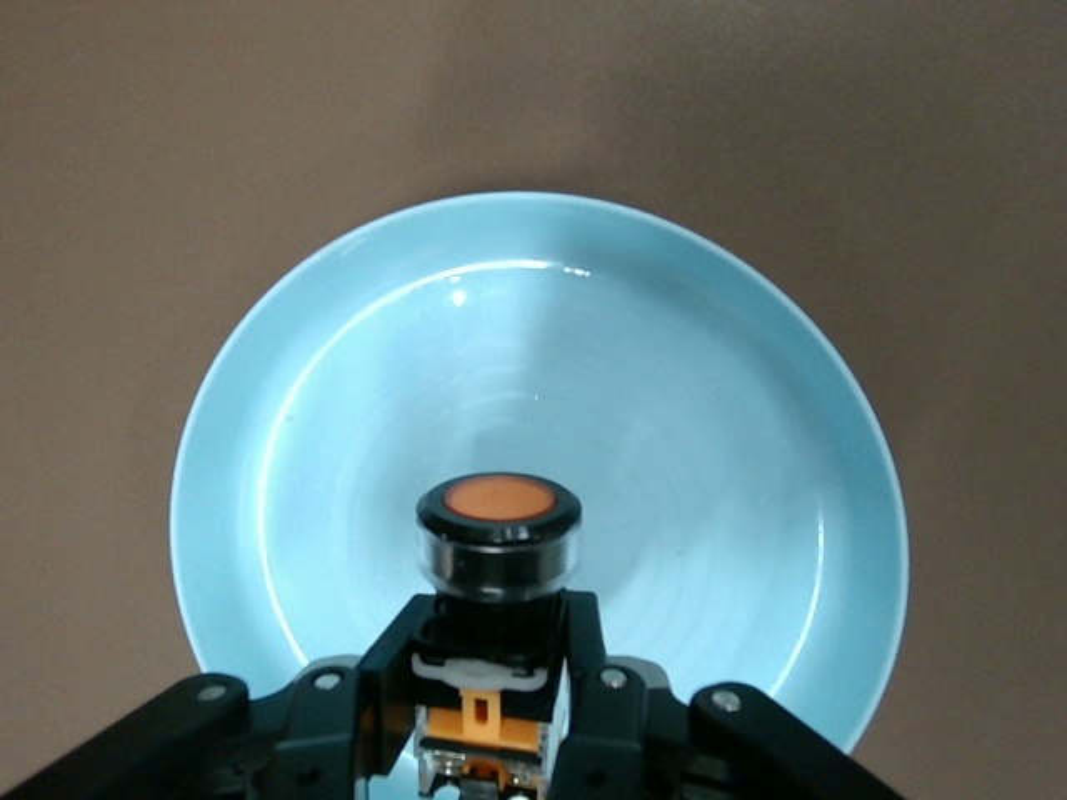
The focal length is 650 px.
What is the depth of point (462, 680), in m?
0.12
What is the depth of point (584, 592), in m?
0.16
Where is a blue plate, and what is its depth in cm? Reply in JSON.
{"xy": [569, 340], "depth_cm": 16.3}
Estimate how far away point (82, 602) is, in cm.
20.2
